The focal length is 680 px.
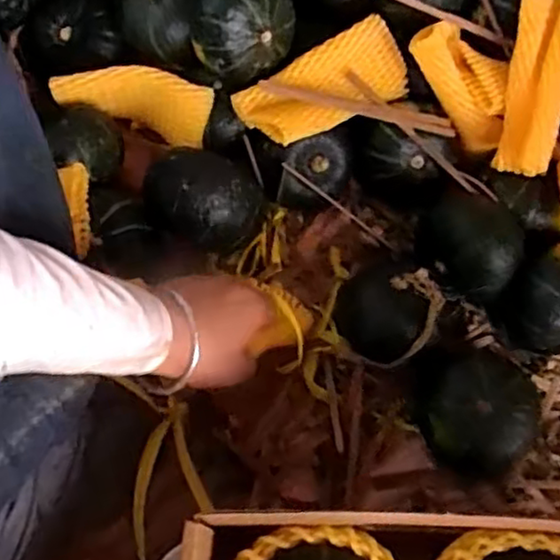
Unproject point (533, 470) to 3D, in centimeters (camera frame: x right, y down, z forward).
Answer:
(19.1, 14.3, 50.7)

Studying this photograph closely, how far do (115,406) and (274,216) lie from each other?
21.3 cm

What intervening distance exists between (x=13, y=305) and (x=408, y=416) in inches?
12.75

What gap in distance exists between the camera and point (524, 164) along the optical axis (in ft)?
1.72

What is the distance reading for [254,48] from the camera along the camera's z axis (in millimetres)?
537

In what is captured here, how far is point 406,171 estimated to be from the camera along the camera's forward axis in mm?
587

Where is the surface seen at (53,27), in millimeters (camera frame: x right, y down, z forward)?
(-207, -231, 629)

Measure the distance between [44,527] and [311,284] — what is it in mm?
273

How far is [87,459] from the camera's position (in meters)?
0.49

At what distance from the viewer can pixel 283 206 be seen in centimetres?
60.3

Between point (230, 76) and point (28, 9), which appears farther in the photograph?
point (28, 9)

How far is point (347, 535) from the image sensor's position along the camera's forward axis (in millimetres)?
364

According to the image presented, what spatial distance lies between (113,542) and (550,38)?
0.50m

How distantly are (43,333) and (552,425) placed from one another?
0.39m

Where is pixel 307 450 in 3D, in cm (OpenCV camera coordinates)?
(2.1, 13.1, 52.1)

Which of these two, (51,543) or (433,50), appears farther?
(433,50)

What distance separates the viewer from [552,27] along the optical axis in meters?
0.52

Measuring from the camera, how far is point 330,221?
2.009 feet

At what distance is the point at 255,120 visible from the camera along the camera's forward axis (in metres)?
0.54

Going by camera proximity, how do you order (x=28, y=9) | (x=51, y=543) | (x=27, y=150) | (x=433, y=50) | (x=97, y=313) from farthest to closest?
(x=28, y=9), (x=433, y=50), (x=51, y=543), (x=27, y=150), (x=97, y=313)

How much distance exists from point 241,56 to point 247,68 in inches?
0.58

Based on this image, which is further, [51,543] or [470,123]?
[470,123]

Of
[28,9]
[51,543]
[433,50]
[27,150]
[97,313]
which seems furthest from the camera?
[28,9]
